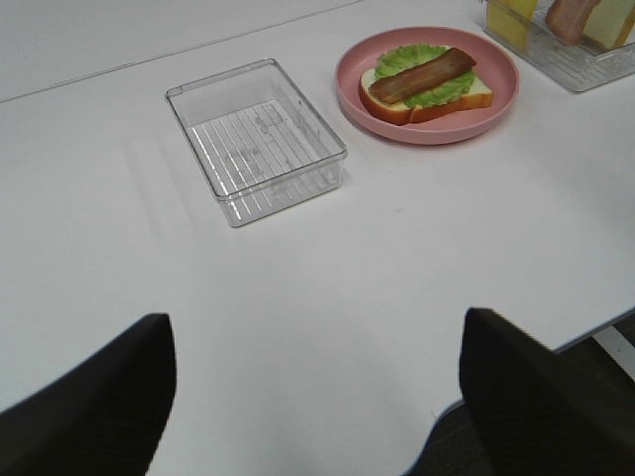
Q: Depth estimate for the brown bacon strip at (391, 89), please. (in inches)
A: Roughly 21.6 inches from the viewpoint.
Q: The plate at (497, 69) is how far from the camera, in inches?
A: 23.0 inches.
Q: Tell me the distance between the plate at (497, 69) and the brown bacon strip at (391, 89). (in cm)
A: ~13.9 centimeters
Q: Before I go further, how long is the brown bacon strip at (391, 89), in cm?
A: It's 12.1 centimeters long.
